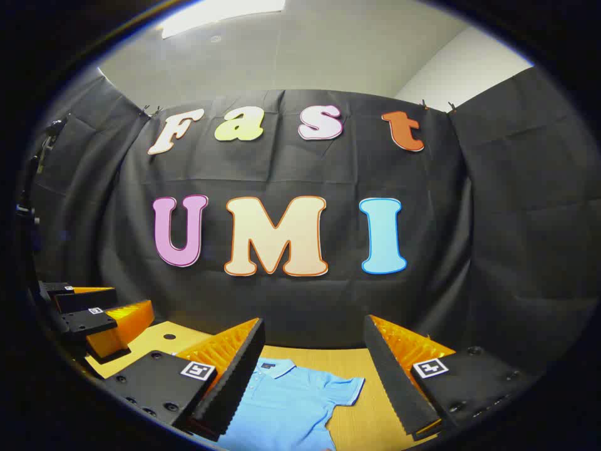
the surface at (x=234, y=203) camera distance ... 695 millimetres
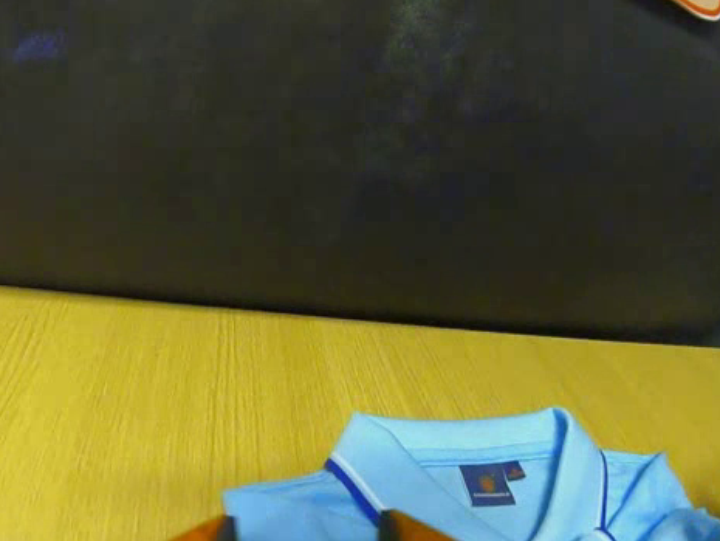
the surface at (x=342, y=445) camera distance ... 219 millimetres
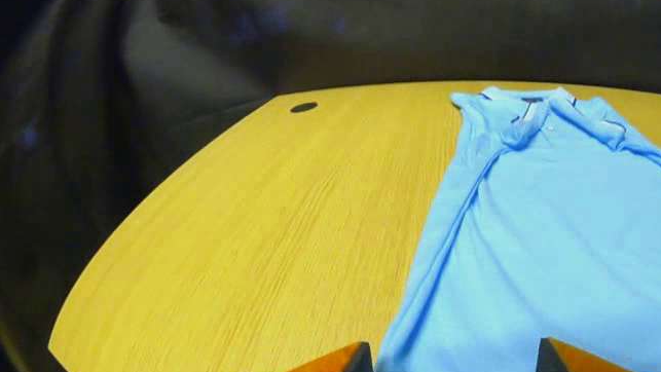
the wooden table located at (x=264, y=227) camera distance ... 307 millimetres
